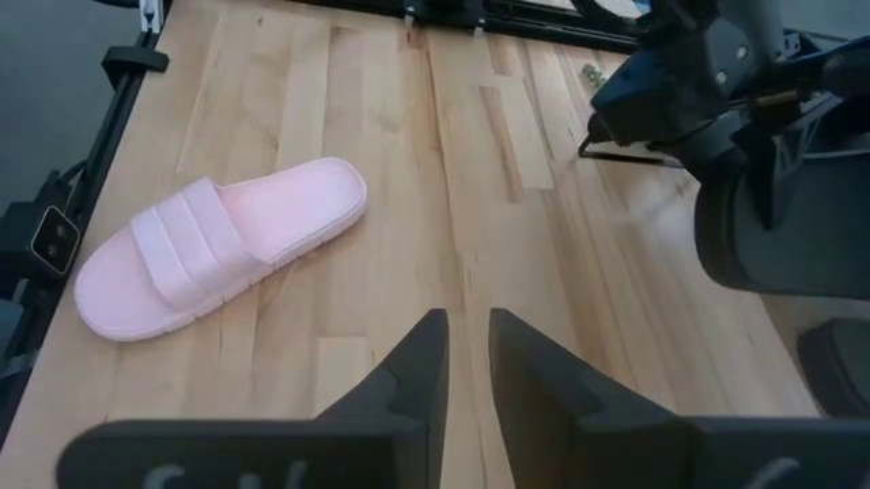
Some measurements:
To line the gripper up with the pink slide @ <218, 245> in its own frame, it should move 17.5 cm to the left and 6.2 cm down.
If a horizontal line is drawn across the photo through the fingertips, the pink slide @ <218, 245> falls above it.
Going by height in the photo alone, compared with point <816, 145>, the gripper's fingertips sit lower.
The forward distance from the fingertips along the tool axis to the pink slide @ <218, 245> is 22.0 cm.
